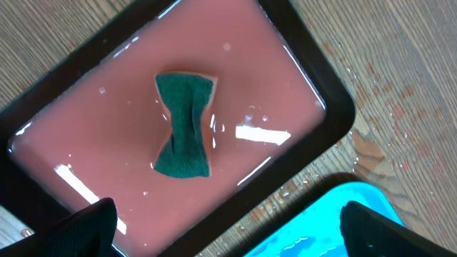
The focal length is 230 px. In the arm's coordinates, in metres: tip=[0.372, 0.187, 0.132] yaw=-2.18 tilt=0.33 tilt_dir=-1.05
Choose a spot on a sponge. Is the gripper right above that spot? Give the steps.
Sponge: at (184, 88)
Going straight down, the gripper lands at: (207, 142)
Error right in the image ≈ -0.020 m
Error up in the image ≈ 0.051 m
Image right, in the arm's axes = (cos(yaw), sin(yaw)) = (cos(-2.18), sin(-2.18)) = (-0.572, -0.820)
Image up, in the arm's axes = (-sin(yaw), cos(yaw)) = (0.820, -0.572)
Move = error right · image right + error up · image up = -0.020 · (-0.572, -0.820) + 0.051 · (0.820, -0.572) = (0.053, -0.013) m
Goal = tip + move = (0.372, 0.187) + (0.053, -0.013) = (0.425, 0.174) m
Length of the move = √(0.053² + (-0.013)²) = 0.055 m
Lined up (within 0.02 m)? 0.055 ≥ 0.02, so no
